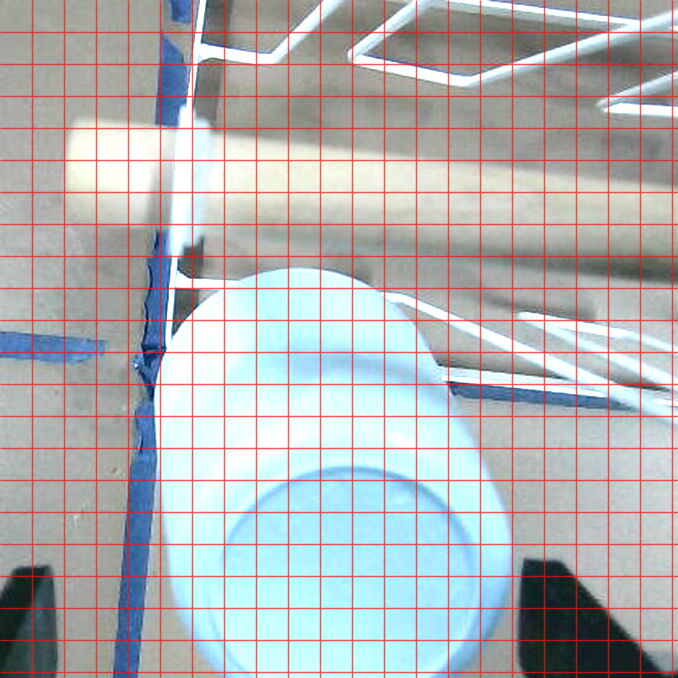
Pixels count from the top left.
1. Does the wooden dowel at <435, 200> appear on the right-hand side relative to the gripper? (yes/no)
yes
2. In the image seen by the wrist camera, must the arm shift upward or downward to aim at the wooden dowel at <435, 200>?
up
